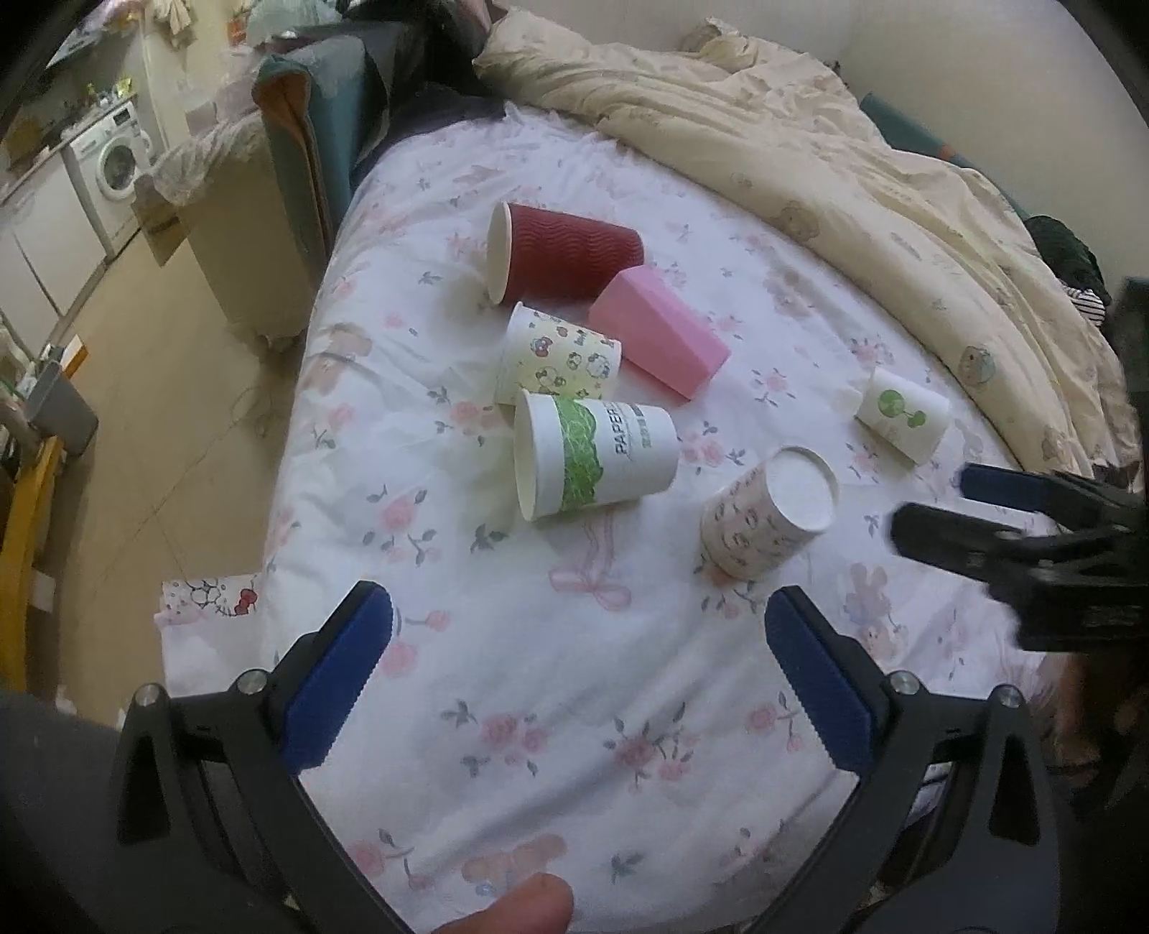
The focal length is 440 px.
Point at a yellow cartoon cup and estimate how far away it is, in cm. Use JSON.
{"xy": [557, 356], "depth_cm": 25.3}
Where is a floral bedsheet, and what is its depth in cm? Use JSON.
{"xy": [546, 690], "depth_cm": 20.2}
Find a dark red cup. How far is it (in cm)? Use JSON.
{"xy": [561, 252], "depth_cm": 30.1}
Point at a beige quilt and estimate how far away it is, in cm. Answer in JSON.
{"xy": [826, 159], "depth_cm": 57.1}
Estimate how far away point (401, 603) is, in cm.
21.1
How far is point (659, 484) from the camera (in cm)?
24.3
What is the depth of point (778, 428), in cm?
32.0
